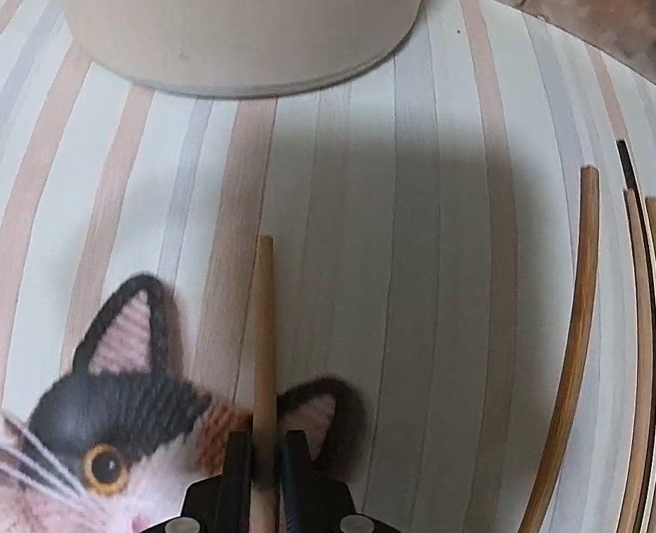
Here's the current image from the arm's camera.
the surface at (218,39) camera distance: 4.8 in.
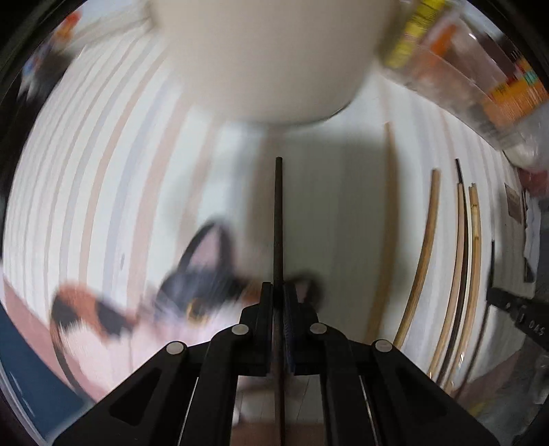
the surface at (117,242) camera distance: 4.3 in.
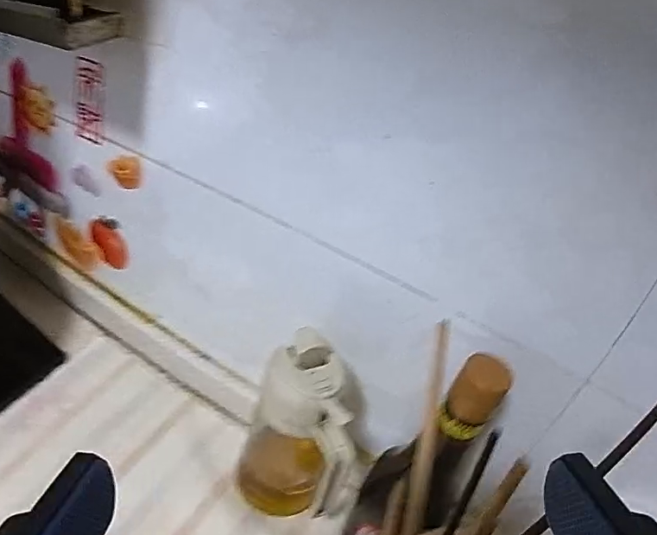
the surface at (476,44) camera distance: 10.4 in.
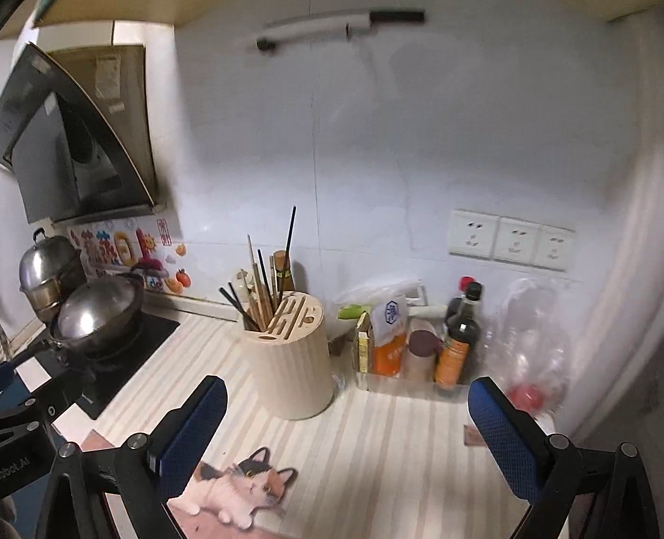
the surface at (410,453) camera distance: 16.3 in.
